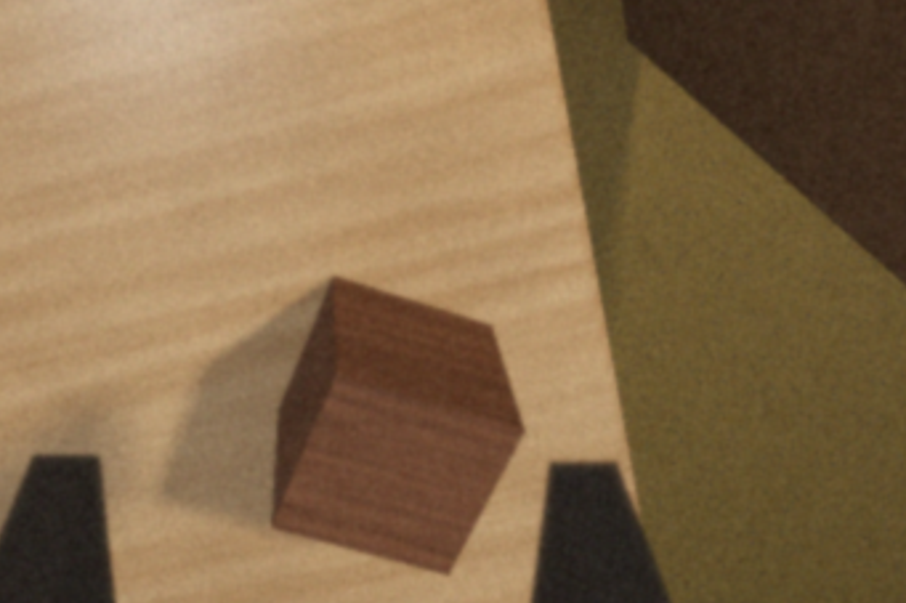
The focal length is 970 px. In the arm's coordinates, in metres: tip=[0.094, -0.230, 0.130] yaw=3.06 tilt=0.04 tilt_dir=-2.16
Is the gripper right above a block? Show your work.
Block: pixel (391, 429)
Where the gripper would land: (319, 204)
Error right in the image ≈ 0.012 m
Error up in the image ≈ -0.028 m
Image right, in the arm's axes = (cos(yaw), sin(yaw)) = (cos(3.06), sin(3.06)) = (-0.997, 0.082)
Image up, in the arm's axes = (-sin(yaw), cos(yaw)) = (-0.082, -0.997)
Move = error right × image right + error up × image up = 0.012 × (-0.997, 0.082) + (-0.028) × (-0.082, -0.997) = (-0.010, 0.029) m
Goal = tip + move = (0.094, -0.230) + (-0.010, 0.029) = (0.084, -0.201) m
Length of the move = √((-0.010)² + 0.029²) = 0.031 m
Lined up (within 0.02 m)? 0.031 ≥ 0.02, so no
